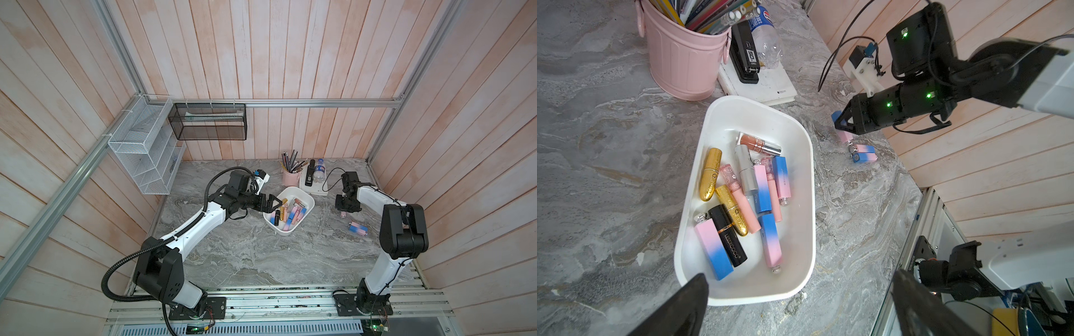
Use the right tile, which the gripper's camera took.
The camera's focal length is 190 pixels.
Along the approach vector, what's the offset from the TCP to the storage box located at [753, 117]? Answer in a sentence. Only counting the approach direction, the storage box located at [753, 117] is forward of the fingertip plane by 0.241 m.
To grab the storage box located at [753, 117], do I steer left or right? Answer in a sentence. The storage box located at [753, 117] lies to the gripper's left.
